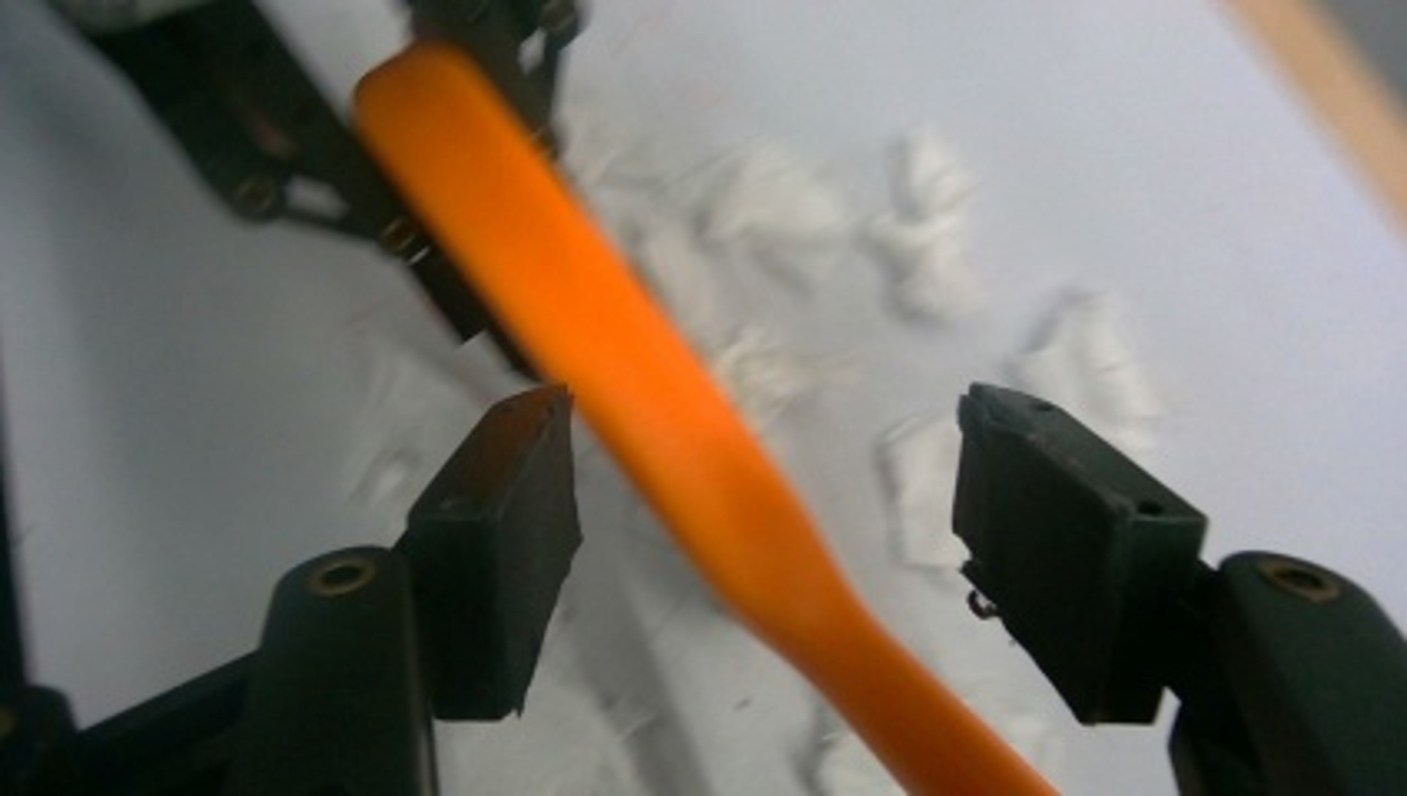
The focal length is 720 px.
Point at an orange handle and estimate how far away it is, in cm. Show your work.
Pixel: (539, 263)
Endpoints: (640, 488), (734, 413)
Size in pixels = sqrt((734 - 640)^2 + (488 - 413)^2) = 120 px
Physical size ≈ 1.9 cm
Depth = focal length * physical size / size in pixels = 720 * 1.9 / 120 = 11.4 cm
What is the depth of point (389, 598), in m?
0.064
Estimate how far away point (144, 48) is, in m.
0.104
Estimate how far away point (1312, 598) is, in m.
0.062
